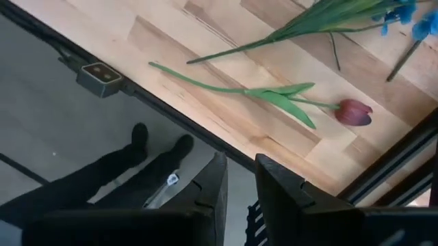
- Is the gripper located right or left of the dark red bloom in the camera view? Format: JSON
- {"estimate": "left"}
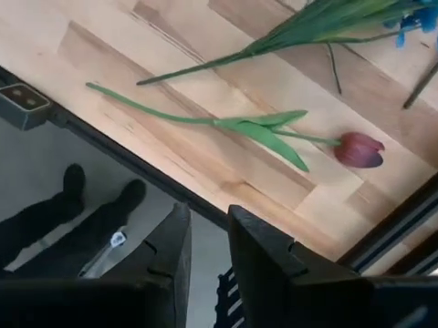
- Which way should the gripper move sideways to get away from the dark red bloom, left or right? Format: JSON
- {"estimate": "left"}
